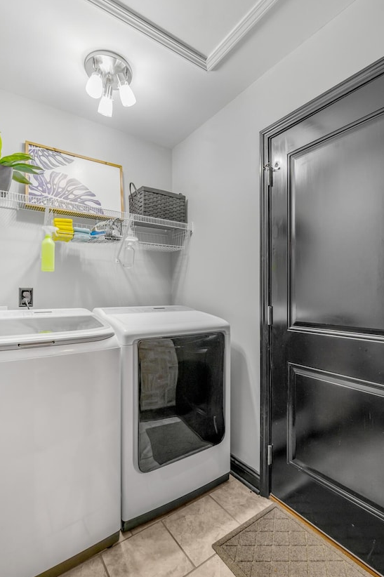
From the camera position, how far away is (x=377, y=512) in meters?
1.21

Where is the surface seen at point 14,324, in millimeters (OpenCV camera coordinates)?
(-888, 179, 1476)

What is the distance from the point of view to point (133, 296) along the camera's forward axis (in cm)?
238

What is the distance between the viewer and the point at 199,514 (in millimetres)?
1557

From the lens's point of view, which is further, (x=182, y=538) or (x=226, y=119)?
(x=226, y=119)

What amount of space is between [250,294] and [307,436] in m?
0.81

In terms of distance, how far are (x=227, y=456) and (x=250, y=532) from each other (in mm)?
403

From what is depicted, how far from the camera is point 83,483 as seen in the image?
1238 mm

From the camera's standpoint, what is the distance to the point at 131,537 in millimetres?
1423

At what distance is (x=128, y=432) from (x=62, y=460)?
0.31 metres

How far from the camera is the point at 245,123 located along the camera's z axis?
185cm

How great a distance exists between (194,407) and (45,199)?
156 centimetres

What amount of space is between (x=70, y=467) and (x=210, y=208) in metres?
1.72

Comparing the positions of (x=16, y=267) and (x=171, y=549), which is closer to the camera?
(x=171, y=549)

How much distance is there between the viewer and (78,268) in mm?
2119

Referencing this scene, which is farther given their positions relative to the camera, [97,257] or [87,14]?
[97,257]

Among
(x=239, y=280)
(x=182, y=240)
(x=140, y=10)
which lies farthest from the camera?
(x=182, y=240)

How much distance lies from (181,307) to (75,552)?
1.45m

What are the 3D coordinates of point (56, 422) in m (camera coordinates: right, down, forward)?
(-0.54, 0.53, 1.17)

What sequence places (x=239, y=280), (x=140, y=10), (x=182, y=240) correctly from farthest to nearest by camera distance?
(x=182, y=240), (x=239, y=280), (x=140, y=10)

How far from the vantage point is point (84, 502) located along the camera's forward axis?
4.08ft

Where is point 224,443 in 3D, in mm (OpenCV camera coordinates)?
(195, 929, 1765)

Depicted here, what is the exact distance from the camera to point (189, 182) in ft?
7.83
